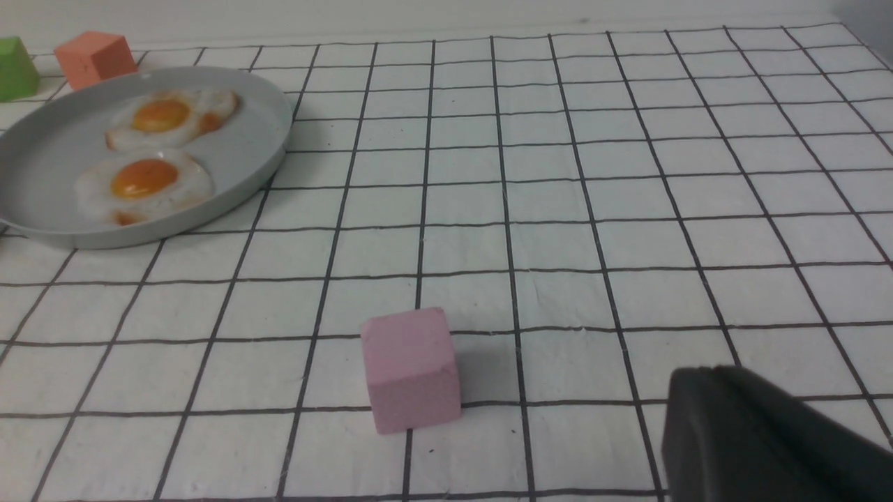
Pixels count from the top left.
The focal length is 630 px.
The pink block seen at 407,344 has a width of 3.4 centimeters.
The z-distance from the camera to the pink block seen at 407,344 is 24.6 centimeters.
